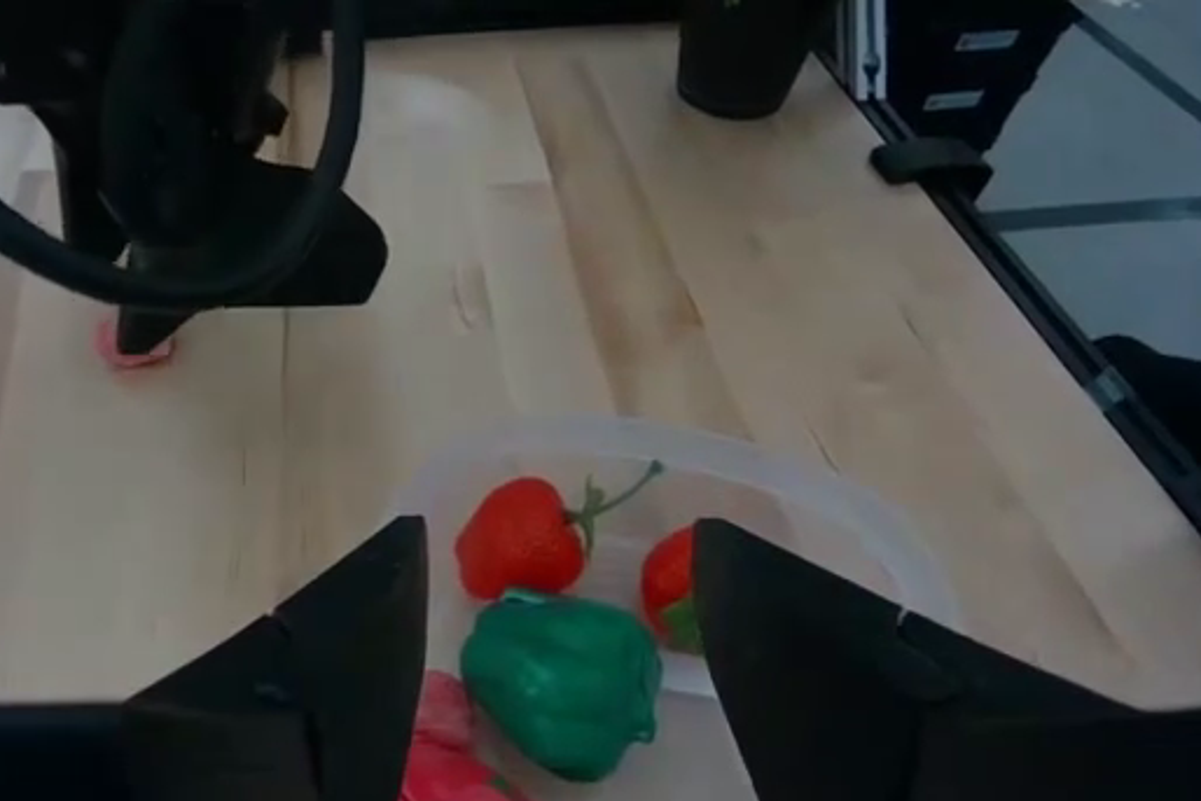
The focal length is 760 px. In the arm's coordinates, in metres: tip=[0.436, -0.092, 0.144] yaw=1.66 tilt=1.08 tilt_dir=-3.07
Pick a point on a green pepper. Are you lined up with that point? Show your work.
Green pepper: at (554, 678)
Going straight down, the gripper lands at: (525, 783)
Gap right in the image ≈ 0.008 m
Gap up in the image ≈ 0.023 m
Image right, in the arm's axes = (cos(yaw), sin(yaw)) = (cos(1.66), sin(1.66)) = (-0.089, 0.996)
Image up, in the arm's axes = (-sin(yaw), cos(yaw)) = (-0.996, -0.089)
Move = gap right · image right + gap up · image up = 0.008 · (-0.089, 0.996) + 0.023 · (-0.996, -0.089) = (-0.024, 0.006) m
Target = tip + move = (0.436, -0.092) + (-0.024, 0.006) = (0.412, -0.086) m
Length of the move = √((-0.024)² + 0.006²) = 0.025 m
Lined up (within 0.02 m)? 0.025 ≥ 0.02, so no
